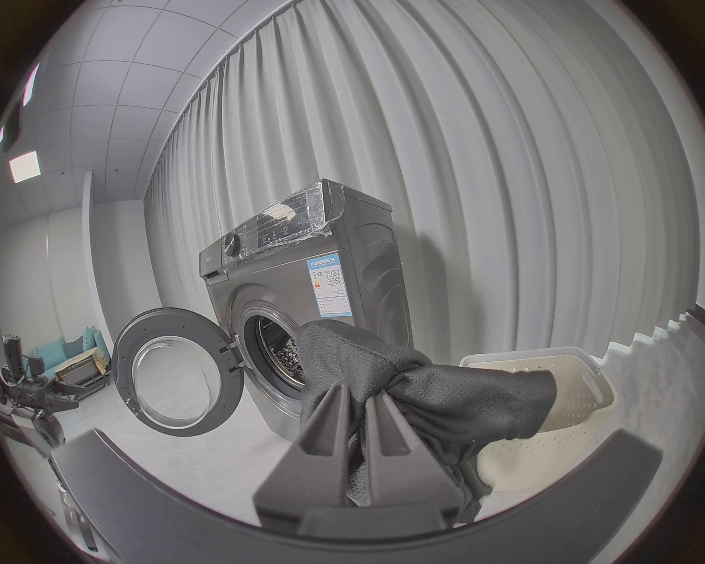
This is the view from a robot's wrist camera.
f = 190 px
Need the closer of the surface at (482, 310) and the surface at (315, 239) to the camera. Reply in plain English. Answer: Should be the surface at (315, 239).
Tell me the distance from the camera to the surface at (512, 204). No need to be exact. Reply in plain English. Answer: It's roughly 579 millimeters from the lens.
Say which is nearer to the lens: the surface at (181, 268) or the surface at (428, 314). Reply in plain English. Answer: Going with the surface at (428, 314).
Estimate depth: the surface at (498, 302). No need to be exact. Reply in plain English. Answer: It's roughly 676 millimeters from the lens.
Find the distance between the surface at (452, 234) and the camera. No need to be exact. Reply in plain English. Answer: The surface at (452, 234) sits about 696 millimeters away.
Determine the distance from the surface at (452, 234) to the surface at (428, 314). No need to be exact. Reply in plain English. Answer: Around 379 millimeters, point to point.
